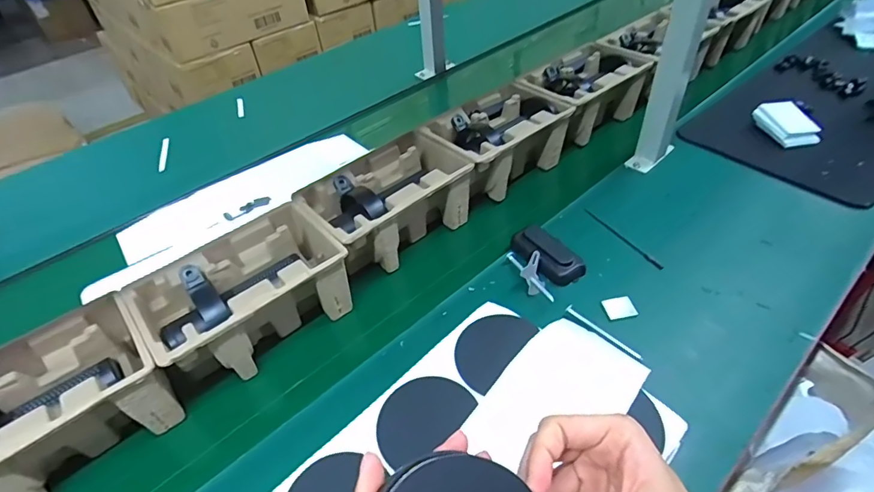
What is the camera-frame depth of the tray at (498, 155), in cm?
78.5
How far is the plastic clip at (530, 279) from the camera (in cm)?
62.3
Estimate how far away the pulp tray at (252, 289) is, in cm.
58.6
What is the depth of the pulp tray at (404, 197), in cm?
69.3
